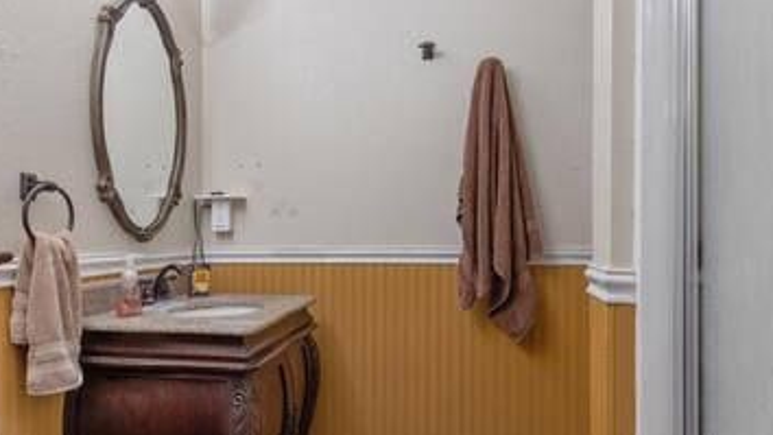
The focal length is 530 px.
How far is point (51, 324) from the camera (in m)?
1.263
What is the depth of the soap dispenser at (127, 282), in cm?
162.8
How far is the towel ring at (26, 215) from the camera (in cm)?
137.8
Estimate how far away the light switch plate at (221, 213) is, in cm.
228.5
